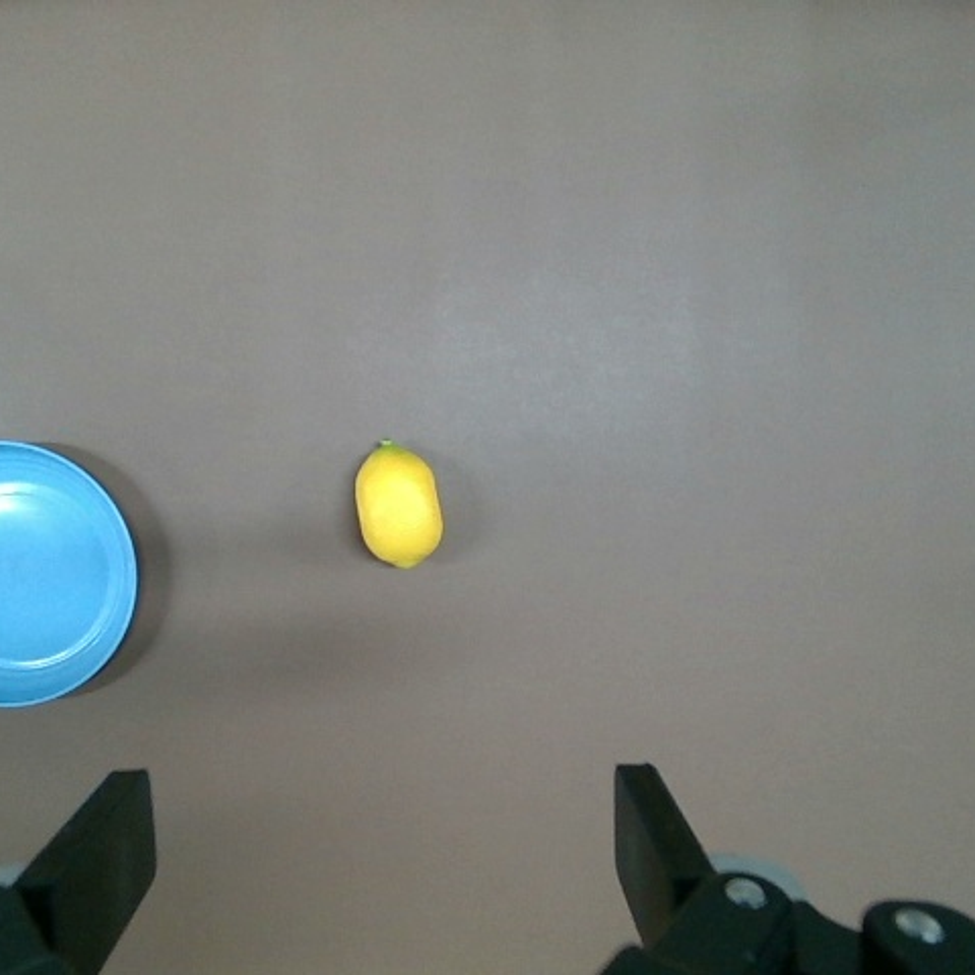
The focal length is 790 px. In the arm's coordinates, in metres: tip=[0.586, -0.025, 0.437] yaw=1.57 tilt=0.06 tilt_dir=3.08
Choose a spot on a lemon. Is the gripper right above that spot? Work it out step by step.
Lemon: at (399, 508)
Going straight down, the gripper lands at: (415, 544)
Gap right in the picture: about -0.010 m
Gap up in the picture: about 0.025 m
Picture right, in the arm's axes = (cos(yaw), sin(yaw)) = (cos(1.57), sin(1.57)) = (0.001, 1.000)
Picture up, in the arm's axes = (-sin(yaw), cos(yaw)) = (-1.000, 0.001)
Move = gap right * picture right + gap up * picture up = -0.010 * (0.001, 1.000) + 0.025 * (-1.000, 0.001) = (-0.025, -0.010) m
New position = tip + move = (0.586, -0.025) + (-0.025, -0.010) = (0.561, -0.035) m
Distance to move = sqrt((-0.025)^2 + (-0.010)^2) = 0.027 m
Lined up (within 0.02 m)? 0.027 >= 0.02, so no
